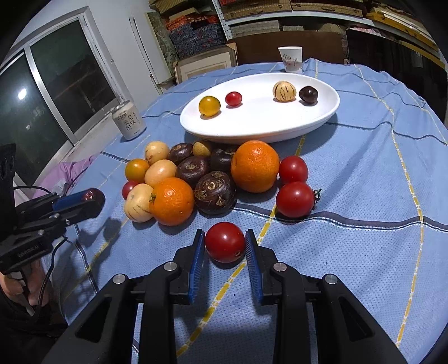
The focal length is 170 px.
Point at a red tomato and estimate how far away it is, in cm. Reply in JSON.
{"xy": [224, 239], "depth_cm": 11.1}
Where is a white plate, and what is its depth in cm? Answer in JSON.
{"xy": [268, 120], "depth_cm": 22.8}
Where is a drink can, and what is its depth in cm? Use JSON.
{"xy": [126, 116], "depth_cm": 32.6}
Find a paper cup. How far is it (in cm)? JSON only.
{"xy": [291, 55], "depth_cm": 34.3}
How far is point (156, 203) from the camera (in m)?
0.14
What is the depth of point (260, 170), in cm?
13.6
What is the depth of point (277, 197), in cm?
13.3
